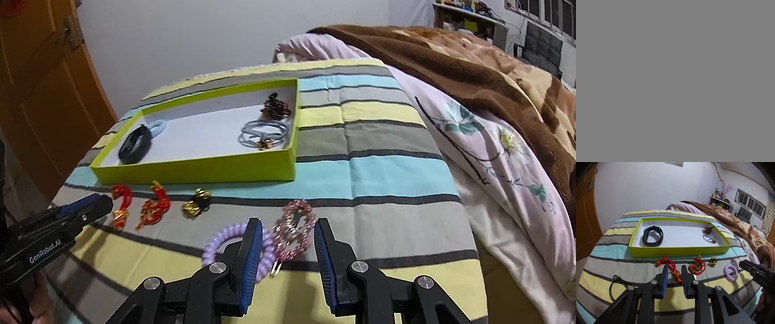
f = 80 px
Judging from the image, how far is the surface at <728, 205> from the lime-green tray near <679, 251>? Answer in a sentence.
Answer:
They're about 2456 mm apart.
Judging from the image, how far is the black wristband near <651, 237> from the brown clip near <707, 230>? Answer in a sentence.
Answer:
They're about 201 mm apart.
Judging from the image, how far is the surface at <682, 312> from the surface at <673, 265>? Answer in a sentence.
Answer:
They're about 93 mm apart.
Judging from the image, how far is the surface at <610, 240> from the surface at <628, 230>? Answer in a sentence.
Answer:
They're about 75 mm apart.
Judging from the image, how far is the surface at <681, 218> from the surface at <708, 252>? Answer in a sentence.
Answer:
They're about 159 mm apart.
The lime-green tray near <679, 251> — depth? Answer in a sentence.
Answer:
The camera is 161 mm from the lime-green tray near <679, 251>.
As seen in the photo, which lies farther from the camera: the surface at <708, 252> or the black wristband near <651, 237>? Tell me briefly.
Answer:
The black wristband near <651, 237>.
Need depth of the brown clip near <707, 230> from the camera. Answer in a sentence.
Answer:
It's roughly 263 mm from the lens.
